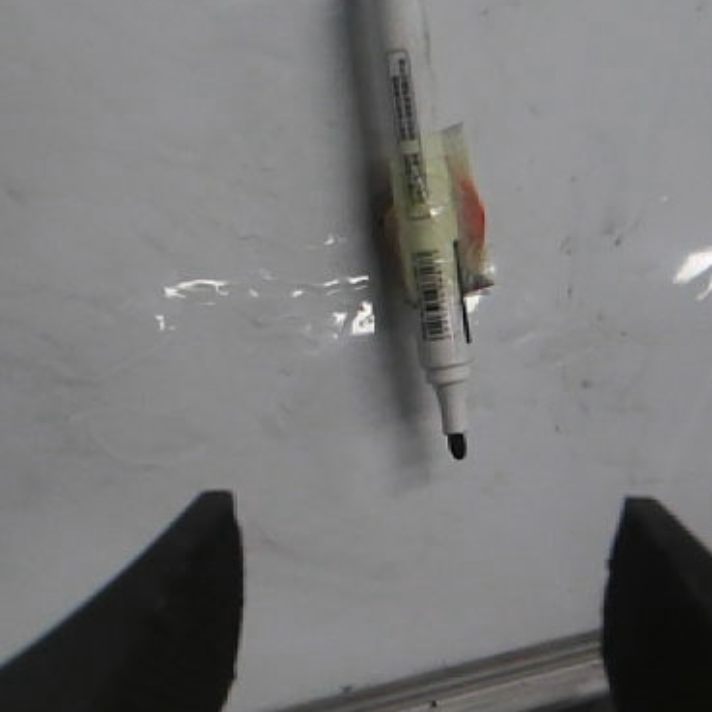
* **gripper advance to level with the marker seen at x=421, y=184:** 0.141 m.
